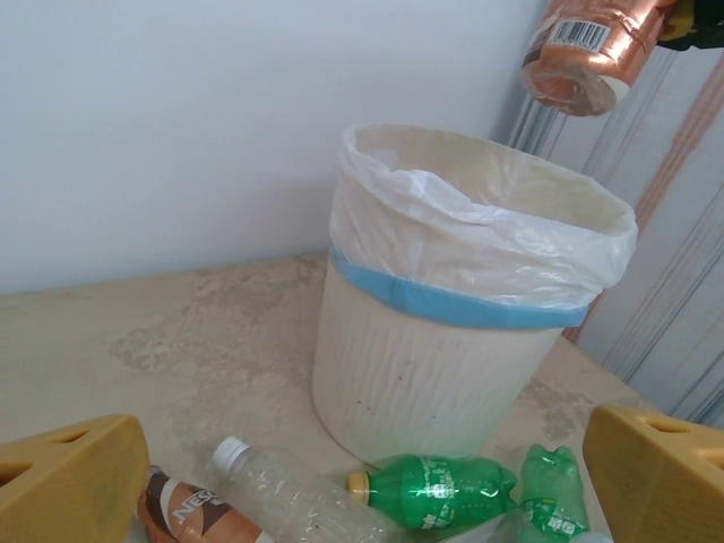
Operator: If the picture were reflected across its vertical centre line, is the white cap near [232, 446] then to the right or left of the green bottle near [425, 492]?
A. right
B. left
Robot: A
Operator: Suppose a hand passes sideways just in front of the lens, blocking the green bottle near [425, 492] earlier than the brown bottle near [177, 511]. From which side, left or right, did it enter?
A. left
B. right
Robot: B
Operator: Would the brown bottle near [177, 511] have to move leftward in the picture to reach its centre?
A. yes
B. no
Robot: B
